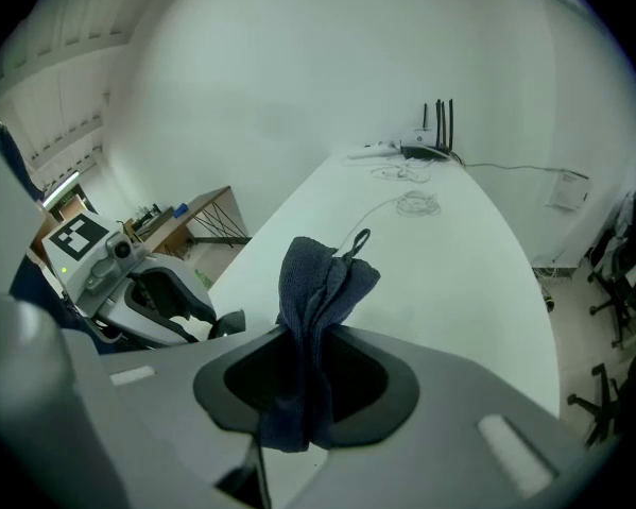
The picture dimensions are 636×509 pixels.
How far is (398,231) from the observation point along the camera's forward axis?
0.290m

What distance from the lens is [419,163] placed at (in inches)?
18.24

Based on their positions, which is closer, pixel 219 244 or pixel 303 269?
pixel 303 269

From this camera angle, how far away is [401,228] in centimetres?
29.2

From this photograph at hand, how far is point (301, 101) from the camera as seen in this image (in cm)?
61.5

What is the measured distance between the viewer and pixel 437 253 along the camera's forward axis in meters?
0.232

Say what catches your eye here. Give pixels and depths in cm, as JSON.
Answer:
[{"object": "folded dark blue cloth", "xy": [315, 300], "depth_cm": 10.0}]

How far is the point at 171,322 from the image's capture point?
97 mm

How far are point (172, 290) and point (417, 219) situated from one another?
408 mm

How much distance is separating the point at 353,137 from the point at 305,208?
1.895 feet

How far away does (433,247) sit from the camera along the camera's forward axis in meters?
0.242

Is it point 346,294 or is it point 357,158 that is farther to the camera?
point 357,158

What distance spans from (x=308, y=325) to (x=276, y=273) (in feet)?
0.695

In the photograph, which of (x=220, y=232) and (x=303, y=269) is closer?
(x=303, y=269)

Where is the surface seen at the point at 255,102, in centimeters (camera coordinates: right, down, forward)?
(-34.3, -85.1, 64.7)

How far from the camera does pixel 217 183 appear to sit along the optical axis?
3.917ft

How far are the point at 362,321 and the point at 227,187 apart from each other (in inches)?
58.74

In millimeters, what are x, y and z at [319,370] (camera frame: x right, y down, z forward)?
(1, 78, 95)
